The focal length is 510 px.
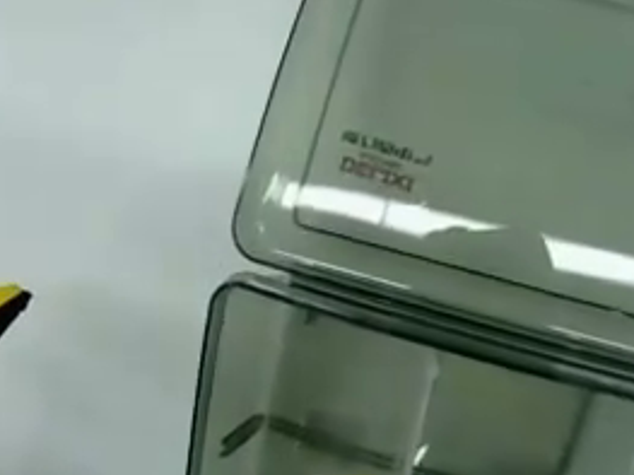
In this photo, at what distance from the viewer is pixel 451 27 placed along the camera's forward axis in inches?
4.90

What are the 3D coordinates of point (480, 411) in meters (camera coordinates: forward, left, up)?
(0.146, -0.050, -0.054)

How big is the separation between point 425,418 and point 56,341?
16.6 centimetres

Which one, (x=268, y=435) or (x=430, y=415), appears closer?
(x=430, y=415)

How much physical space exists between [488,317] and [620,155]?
0.175ft

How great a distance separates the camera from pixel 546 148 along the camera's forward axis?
0.381 ft

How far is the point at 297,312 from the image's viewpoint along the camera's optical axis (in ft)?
0.548

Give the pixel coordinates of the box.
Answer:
(266, 391)

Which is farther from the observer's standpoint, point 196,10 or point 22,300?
point 196,10

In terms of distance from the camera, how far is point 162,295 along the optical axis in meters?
0.187

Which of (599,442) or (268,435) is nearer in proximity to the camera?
(599,442)

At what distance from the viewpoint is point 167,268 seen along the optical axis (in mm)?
185

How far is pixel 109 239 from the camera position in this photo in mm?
196

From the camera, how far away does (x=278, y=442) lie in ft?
0.558

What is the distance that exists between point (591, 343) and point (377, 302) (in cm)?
5.1

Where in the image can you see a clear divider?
(415, 425)

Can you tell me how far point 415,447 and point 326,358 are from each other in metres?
0.041

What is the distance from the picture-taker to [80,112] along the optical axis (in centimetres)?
20.3

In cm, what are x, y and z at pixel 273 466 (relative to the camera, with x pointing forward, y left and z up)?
(17.1, 1.8, -8.2)
